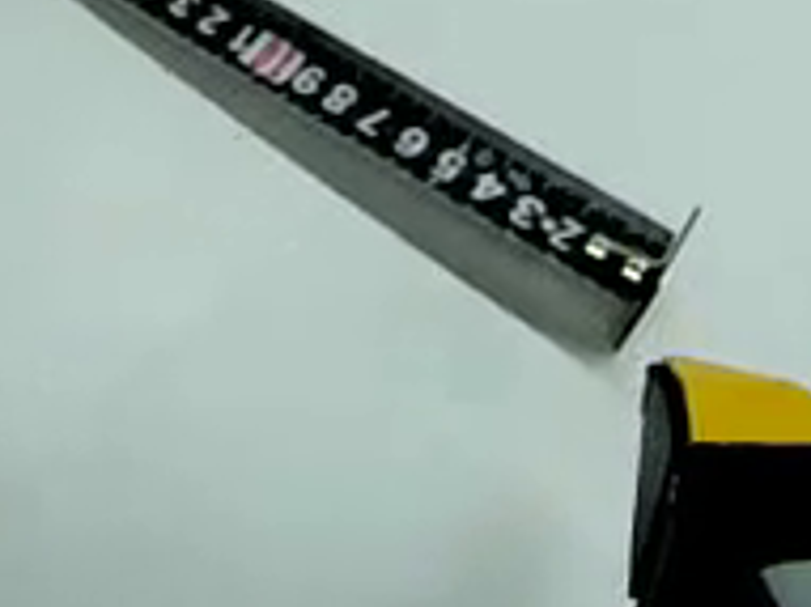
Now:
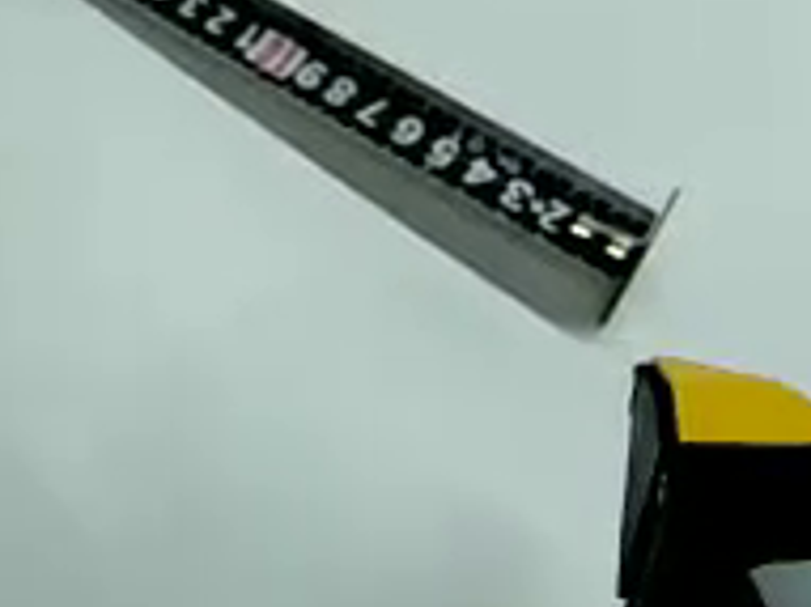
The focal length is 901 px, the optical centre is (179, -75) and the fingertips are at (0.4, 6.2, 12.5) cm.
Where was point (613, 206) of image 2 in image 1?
[629, 226]
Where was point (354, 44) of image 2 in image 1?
[355, 49]
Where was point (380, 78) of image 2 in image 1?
[382, 85]
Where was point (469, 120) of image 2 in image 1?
[477, 133]
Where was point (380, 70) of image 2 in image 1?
[382, 76]
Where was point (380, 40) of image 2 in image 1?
[379, 44]
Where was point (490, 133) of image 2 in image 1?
[500, 146]
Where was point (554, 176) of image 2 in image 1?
[566, 192]
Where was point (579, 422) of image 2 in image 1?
[589, 448]
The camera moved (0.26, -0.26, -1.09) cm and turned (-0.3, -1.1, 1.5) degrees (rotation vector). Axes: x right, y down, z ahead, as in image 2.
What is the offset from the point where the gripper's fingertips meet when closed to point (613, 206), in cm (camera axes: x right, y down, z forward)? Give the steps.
In image 1: (629, 226)
Lens distortion: too large to triangulate
Depth by eye ≈ 16.7 cm
Right of the camera ≈ 9.1 cm
Down from the camera ≈ 5.9 cm
From the fingertips = (right, down, depth) − fingertips = (9.1, 5.9, 16.7) − (0.4, 6.2, 12.5) = (8.7, -0.3, 4.2) cm
Between the fingers? no
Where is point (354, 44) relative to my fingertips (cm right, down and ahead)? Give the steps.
In image 1: (355, 49)
Lens distortion: small
With the camera's turn undone = (355, 49) rotated by (0.3, 1.1, -1.5) degrees = (376, 40)
Shift in x = 376 − 354 = 22 px
Pixels from centre = 376 − 179 = 197 px
Depth = (focal length × move right − pixels from centre × move ahead) / shift = (901 × 0.26 − 197 × (-1.09)) / 22 = (234.26 − (-214.73)) / 22 = 448.99 / 22 = 20.4 cm
Right of the camera = (x − centre x) × depth / focal length = (354 − 179) × 20.4 / 901 = 4.0 cm
Down from the camera = (y − centre y) × depth / focal length = (44 − (-75)) × 20.4 / 901 = 2.7 cm
From the fingertips = (right, down, depth) − fingertips = (4.0, 2.7, 20.4) − (0.4, 6.2, 12.5) = (3.6, -3.5, 7.9) cm
Between the fingers? no
